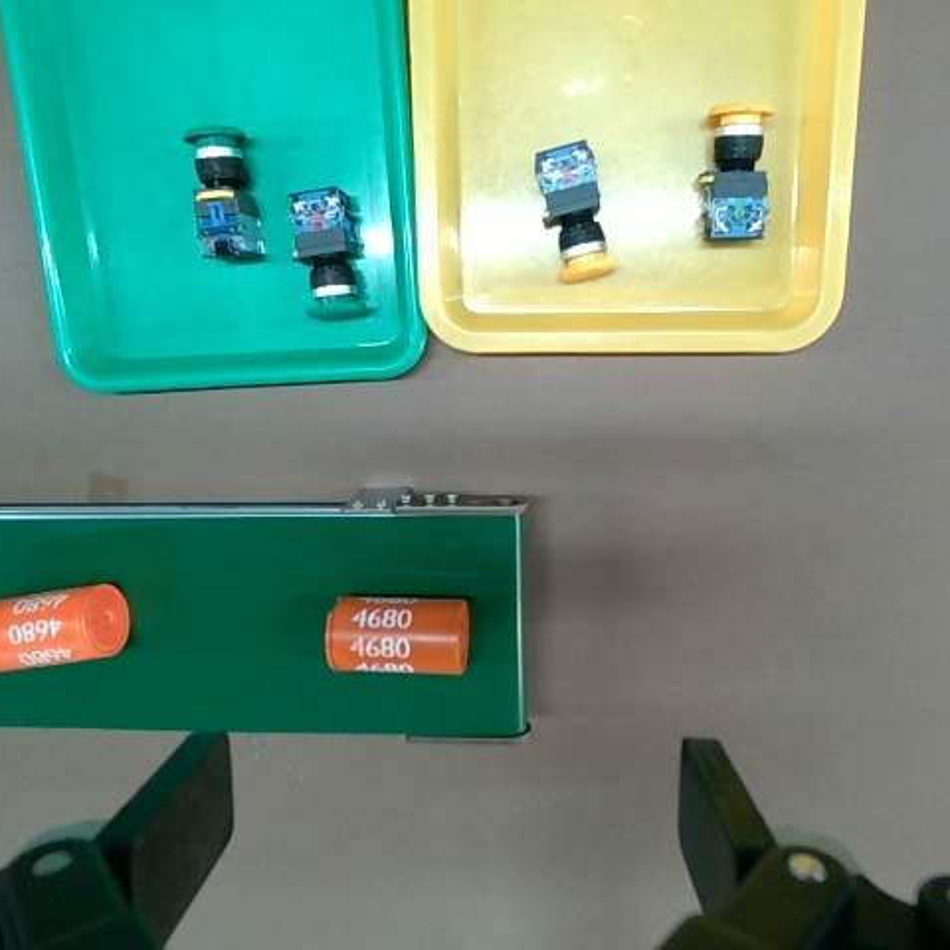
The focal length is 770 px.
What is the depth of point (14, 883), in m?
0.101
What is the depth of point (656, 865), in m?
0.594
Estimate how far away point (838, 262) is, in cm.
47.0
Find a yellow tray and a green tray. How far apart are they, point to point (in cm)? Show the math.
Yellow tray: at (515, 78), depth ≈ 48.3 cm
Green tray: at (115, 78), depth ≈ 49.8 cm
Gap across the image ≈ 26.3 cm
Depth gap = 49.8 - 48.3 = 1.5 cm
Straight-line distance = √(gap across the image² + depth gap²) = √(26.3² + 1.5²) = 26.3 cm
